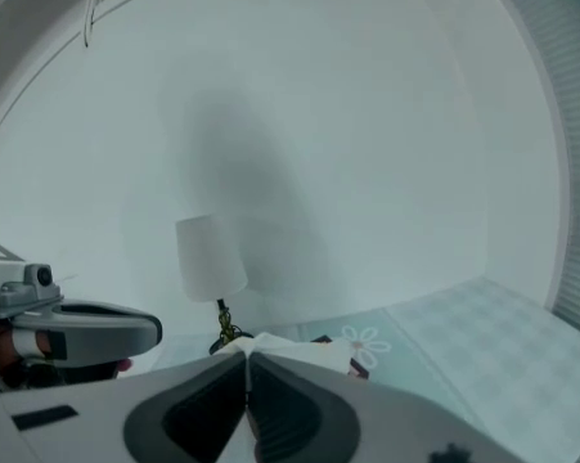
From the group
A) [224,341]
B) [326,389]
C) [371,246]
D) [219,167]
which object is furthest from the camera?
[371,246]

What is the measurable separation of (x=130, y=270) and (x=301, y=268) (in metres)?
0.56

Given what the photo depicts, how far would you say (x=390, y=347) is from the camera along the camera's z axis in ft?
1.38

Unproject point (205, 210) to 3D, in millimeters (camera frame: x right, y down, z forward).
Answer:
(-234, -63, 509)

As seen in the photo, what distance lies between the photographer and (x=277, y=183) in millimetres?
523

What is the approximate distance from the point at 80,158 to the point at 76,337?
2.582ft

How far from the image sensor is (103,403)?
2.7 cm

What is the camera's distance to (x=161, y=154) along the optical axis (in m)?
0.48

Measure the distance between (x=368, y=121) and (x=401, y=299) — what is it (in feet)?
1.80

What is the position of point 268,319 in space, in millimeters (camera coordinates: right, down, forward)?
(-61, 273, 562)

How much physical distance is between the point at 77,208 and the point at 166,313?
1.713ft

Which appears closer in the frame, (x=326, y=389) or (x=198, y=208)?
(x=326, y=389)

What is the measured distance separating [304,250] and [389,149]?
1.253ft

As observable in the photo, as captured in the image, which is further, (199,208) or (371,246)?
(371,246)

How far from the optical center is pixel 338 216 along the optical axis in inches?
21.61

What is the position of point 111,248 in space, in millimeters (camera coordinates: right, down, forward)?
(-598, 45, 486)

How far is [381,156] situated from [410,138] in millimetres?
126

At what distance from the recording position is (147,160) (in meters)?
0.47

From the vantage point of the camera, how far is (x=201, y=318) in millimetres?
542

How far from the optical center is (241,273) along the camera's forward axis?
411mm

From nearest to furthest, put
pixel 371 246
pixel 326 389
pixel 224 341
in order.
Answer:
pixel 326 389 → pixel 224 341 → pixel 371 246

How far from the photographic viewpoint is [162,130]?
1.534 feet

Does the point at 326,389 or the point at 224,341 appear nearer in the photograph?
the point at 326,389
